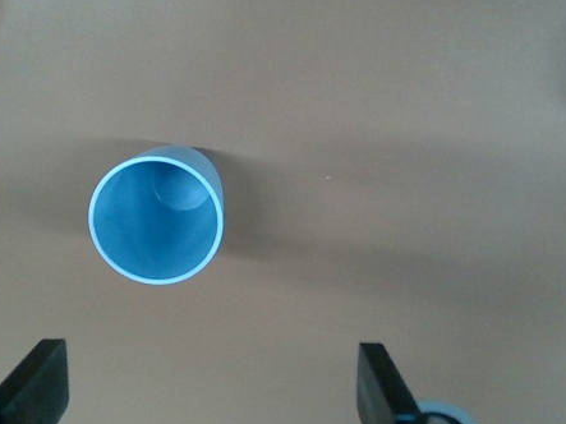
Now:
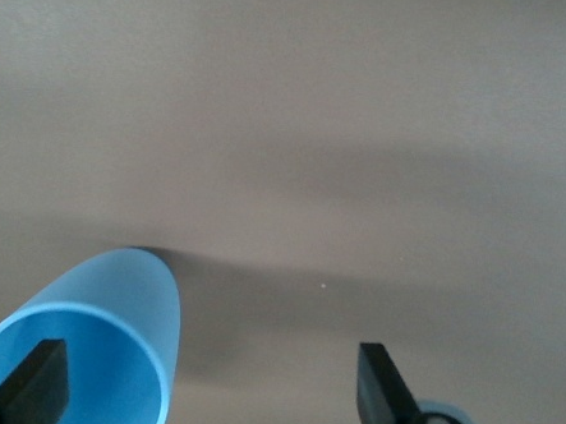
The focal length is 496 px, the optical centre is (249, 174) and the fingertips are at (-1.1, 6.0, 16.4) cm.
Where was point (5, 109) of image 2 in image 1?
[86, 41]
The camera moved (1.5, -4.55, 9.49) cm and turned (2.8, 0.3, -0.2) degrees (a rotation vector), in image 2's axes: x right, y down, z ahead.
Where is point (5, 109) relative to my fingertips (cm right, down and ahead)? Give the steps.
Same point in image 1: (86, 41)
Lens distortion: small
Corrected for the turn = (86, 41) rotated by (-2.8, -0.3, 0.2) degrees = (85, 66)
Shift in x = 85 − 5 = 80 px
Pixels from centre = 85 − 249 = -164 px
Depth = (focal length × move right − pixels from centre × move ahead) / shift = (496 × 1.5 − (-164) × 9.49) / 80 = (744 − (-1556.36)) / 80 = 2300.36 / 80 = 28.8 cm
Right of the camera = (x − centre x) × depth / focal length = (5 − 249) × 28.8 / 496 = -14.2 cm
Down from the camera = (y − centre y) × depth / focal length = (109 − 174) × 28.8 / 496 = -3.8 cm
From the fingertips = (right, down, depth) − fingertips = (-14.2, -3.8, 28.8) − (-1.1, 6.0, 16.4) = (-13.1, -9.8, 12.4) cm
Between the fingers? no
